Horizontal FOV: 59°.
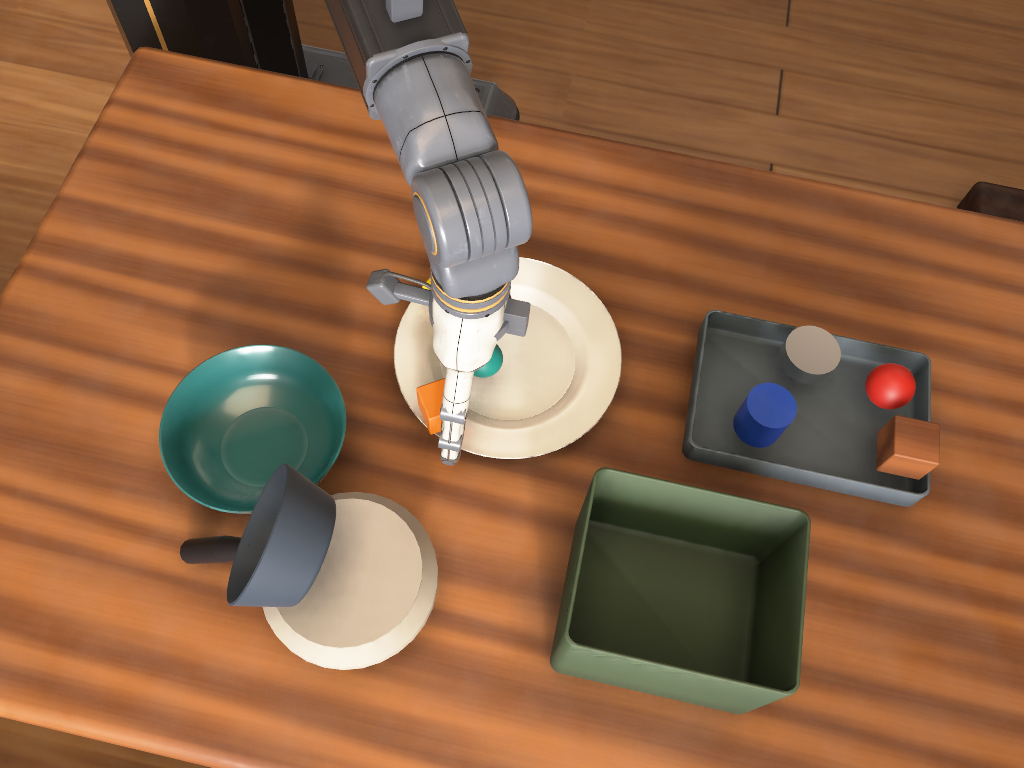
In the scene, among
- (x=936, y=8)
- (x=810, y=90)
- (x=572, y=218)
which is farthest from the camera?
(x=936, y=8)

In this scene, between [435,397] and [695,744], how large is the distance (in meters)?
0.364

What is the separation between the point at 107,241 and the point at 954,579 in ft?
2.890

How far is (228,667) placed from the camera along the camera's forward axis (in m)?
0.749

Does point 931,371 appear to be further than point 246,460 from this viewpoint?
Yes

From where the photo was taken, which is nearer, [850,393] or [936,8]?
[850,393]

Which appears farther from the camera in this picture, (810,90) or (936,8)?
(936,8)

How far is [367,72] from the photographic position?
0.586 metres

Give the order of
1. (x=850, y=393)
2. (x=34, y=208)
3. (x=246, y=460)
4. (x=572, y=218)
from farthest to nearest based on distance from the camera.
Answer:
(x=34, y=208), (x=572, y=218), (x=850, y=393), (x=246, y=460)

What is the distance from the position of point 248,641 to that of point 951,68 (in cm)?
204.6

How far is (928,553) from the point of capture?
82.1cm

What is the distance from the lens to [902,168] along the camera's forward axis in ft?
6.394

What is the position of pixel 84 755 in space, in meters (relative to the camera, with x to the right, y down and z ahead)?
(-0.648, 0.563, 1.369)

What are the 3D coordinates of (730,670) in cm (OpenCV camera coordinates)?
(18.5, 24.3, 76.5)

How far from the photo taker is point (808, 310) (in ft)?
3.048

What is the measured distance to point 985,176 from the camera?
1.950m

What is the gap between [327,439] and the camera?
82.4cm

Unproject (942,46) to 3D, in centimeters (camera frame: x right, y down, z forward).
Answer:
(100.9, -79.1, 211.6)

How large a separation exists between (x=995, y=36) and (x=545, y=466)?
193.4 centimetres

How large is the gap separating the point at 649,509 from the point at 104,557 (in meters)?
0.472

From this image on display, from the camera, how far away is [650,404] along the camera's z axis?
0.873 m

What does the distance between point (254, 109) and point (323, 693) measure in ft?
2.086

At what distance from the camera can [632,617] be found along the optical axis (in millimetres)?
780
